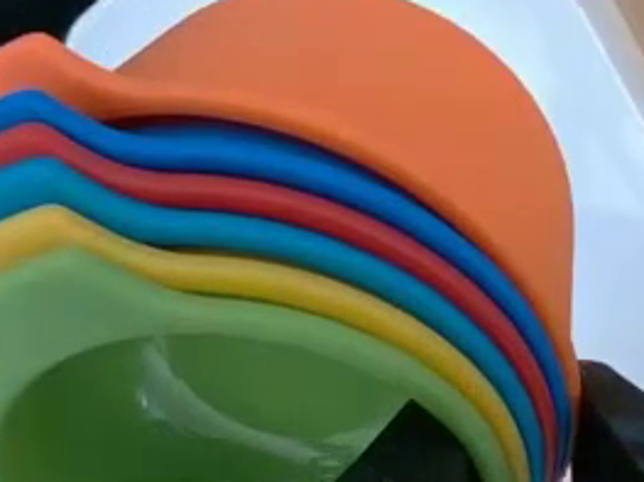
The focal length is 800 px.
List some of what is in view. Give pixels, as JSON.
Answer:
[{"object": "basket", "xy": [505, 33]}]

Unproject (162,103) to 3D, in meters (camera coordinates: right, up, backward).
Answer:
(-0.016, 0.014, -0.086)

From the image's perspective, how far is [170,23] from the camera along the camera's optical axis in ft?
0.704

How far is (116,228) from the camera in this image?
0.085 metres

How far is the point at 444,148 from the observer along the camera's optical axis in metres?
0.091

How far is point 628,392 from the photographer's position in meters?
0.089

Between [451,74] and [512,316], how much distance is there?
35 mm

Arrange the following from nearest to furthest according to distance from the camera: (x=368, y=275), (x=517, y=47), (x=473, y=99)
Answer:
(x=368, y=275), (x=473, y=99), (x=517, y=47)

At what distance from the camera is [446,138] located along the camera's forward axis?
9.3 centimetres

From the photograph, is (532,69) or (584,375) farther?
(532,69)

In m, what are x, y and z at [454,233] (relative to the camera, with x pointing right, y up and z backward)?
(0.015, 0.001, -0.085)

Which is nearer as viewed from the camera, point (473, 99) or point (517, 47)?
point (473, 99)

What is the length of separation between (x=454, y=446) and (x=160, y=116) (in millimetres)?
45

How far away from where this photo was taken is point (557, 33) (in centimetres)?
17.7

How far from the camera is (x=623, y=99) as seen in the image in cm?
17.6

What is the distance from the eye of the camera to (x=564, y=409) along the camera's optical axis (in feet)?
0.296

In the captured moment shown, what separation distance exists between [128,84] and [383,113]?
27 mm
